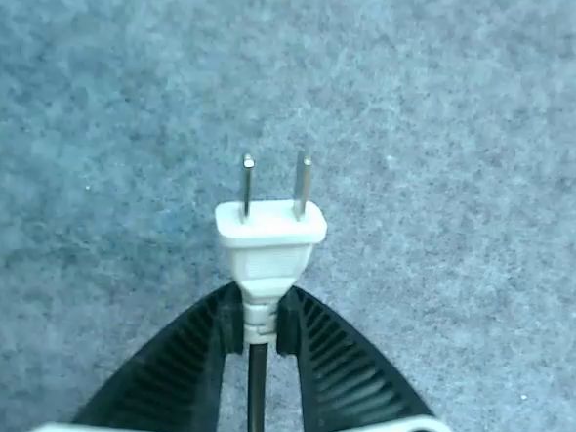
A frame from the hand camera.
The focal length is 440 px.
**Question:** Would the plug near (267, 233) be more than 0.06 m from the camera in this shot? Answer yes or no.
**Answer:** yes

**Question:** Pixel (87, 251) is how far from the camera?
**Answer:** Pixel (87, 251) sits 0.137 m from the camera.

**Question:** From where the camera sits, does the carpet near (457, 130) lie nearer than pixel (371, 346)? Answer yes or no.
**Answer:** no

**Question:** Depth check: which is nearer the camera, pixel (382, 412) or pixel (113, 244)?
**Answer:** In the comparison between pixel (382, 412) and pixel (113, 244), the closer to the camera is pixel (382, 412).

